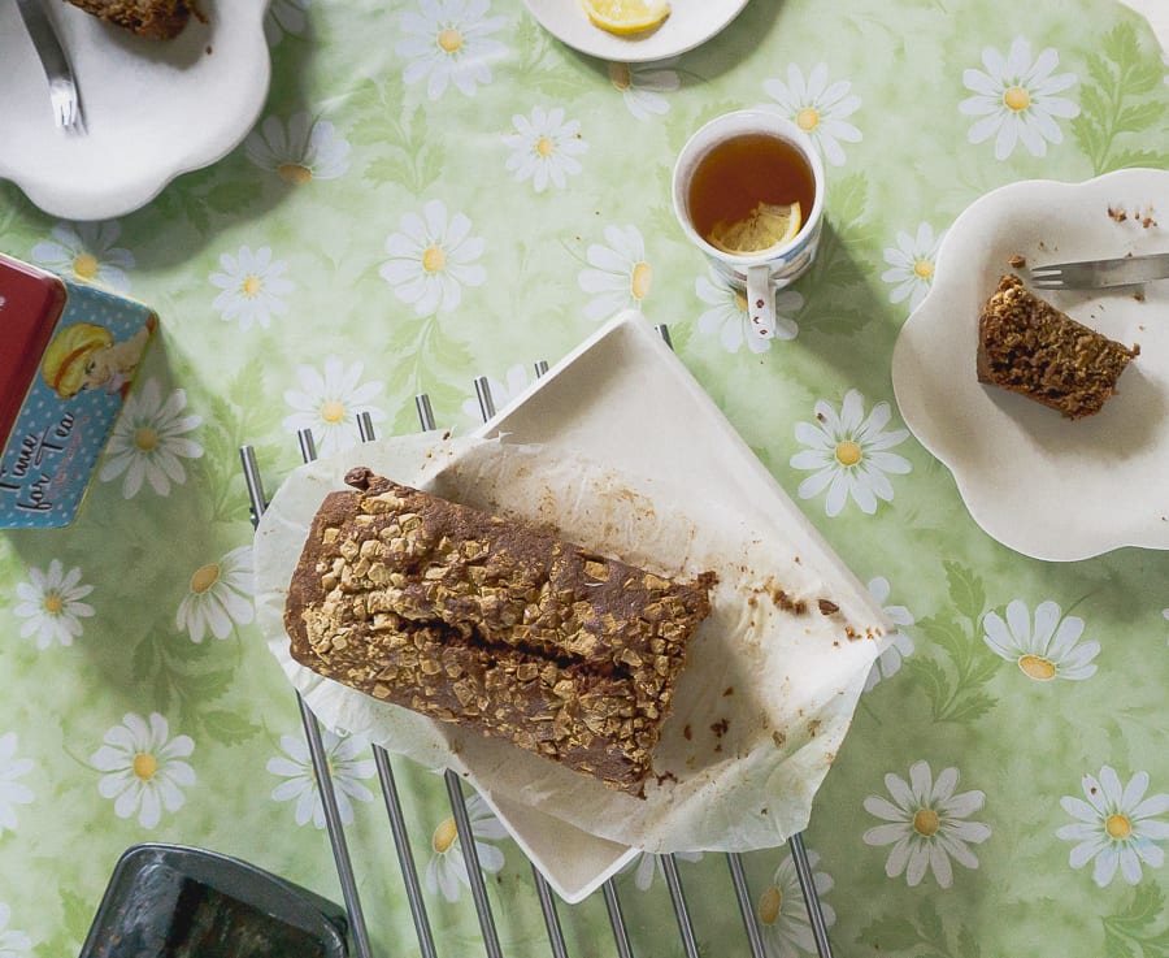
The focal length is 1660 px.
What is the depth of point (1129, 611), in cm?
85.0
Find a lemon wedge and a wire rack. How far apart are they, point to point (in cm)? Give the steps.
Lemon wedge: at (759, 229), depth ≈ 84.8 cm
Wire rack: at (463, 814), depth ≈ 85.2 cm
Gap across the image ≈ 33.6 cm
Depth gap = 85.2 - 84.8 = 0.4 cm
Straight-line distance = √(gap across the image² + depth gap²) = √(33.6² + 0.4²) = 33.6 cm
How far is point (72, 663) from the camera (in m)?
0.922
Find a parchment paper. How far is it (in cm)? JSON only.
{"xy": [728, 672], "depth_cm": 82.5}
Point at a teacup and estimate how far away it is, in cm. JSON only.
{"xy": [746, 176], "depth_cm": 84.6}
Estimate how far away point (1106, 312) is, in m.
0.844
